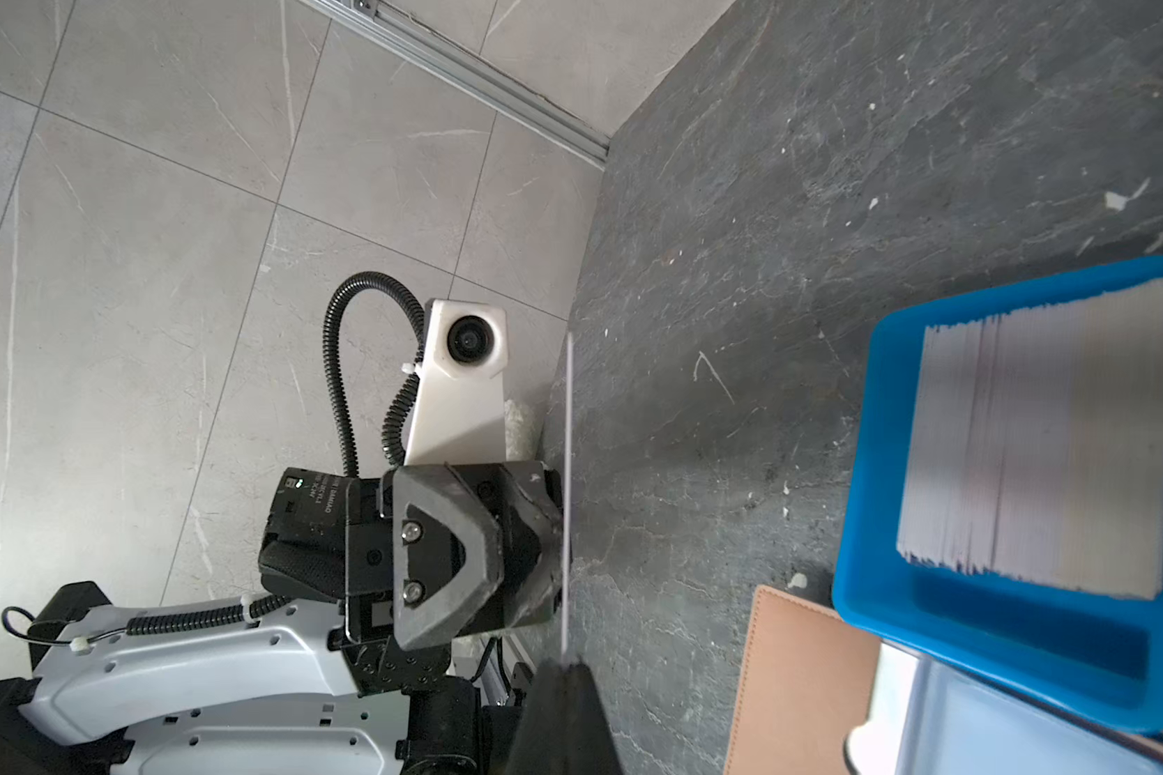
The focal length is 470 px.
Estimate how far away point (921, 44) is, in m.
0.283
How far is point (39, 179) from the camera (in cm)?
54.5
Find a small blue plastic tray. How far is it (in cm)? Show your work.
Pixel: (1079, 649)
Endpoints: (1003, 683), (1026, 281)
Apparent size = √((1026 − 1003)² + (683 − 281)²) = 403 px
True size ≈ 13.3 cm
Distance = focal length × true size / apparent size = 470 × 13.3 / 403 = 15.5 cm
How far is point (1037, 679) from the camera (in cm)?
14.8
